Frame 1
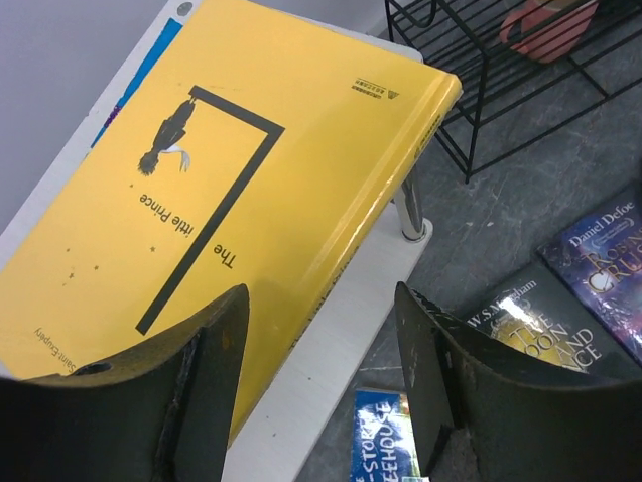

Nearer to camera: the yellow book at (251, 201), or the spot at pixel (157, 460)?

The spot at pixel (157, 460)

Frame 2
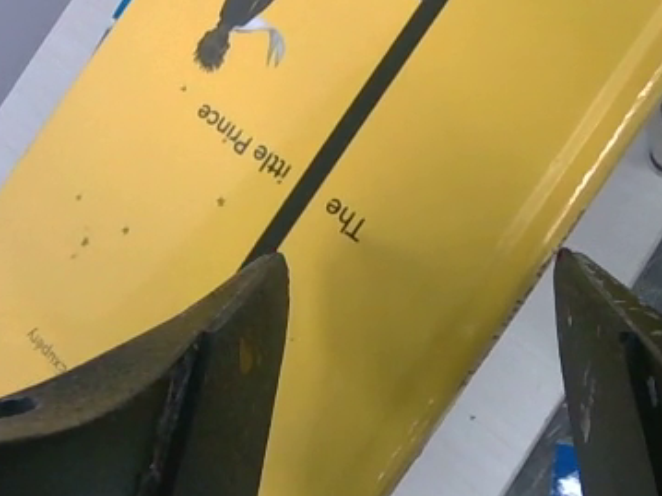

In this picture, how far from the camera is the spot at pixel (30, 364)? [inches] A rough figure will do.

8 inches

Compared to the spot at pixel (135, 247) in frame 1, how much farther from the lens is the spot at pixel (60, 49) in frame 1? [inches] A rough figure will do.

9 inches

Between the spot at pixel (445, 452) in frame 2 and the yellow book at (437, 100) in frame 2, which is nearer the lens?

The yellow book at (437, 100) in frame 2

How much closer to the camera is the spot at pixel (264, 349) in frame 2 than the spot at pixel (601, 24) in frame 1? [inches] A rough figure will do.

16 inches

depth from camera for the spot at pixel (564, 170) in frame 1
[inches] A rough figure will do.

20 inches

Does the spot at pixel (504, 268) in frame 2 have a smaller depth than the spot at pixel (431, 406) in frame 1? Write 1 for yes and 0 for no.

0

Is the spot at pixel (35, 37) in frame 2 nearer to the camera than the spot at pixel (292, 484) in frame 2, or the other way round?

The spot at pixel (292, 484) in frame 2

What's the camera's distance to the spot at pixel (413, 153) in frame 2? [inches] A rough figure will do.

7 inches

